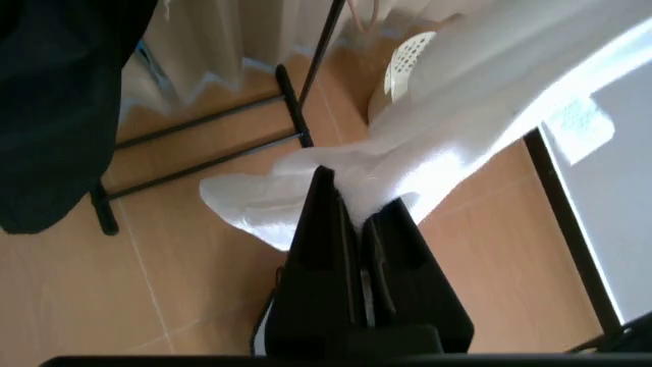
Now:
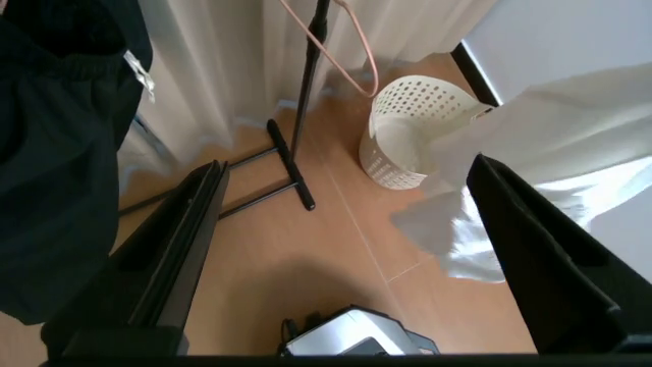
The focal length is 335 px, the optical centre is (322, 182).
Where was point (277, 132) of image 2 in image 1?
[286, 79]
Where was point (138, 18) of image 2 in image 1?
out of view
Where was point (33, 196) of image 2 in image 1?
[30, 96]
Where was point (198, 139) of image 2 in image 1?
[202, 77]
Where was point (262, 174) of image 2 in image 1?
[266, 122]
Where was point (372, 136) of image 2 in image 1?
[386, 92]
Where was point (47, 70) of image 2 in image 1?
out of view
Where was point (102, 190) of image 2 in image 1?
[105, 106]
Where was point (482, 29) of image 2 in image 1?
out of view
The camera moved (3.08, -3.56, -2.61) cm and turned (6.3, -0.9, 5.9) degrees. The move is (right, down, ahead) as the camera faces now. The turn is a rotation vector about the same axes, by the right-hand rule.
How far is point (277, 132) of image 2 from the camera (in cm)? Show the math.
Same point in image 1: (286, 79)
Lens distortion: small
Corrected for the turn = (286, 79) rotated by (-6.3, 0.9, -5.9) degrees = (284, 122)
Shift in y = 122 - 132 = -10 px
Pixels from centre = 122 - 182 = -60 px
Depth = (focal length × move down - pixels from centre × move ahead) / shift = (335 × (-3.56) - (-60) × (-2.61)) / (-10) = (-1192.6 - 156.6) / (-10) = -1349.2 / (-10) = 134.9 cm
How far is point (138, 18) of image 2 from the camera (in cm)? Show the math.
Same point in image 1: out of view, so can't triangulate
Estimated depth ≈ 54.8 cm
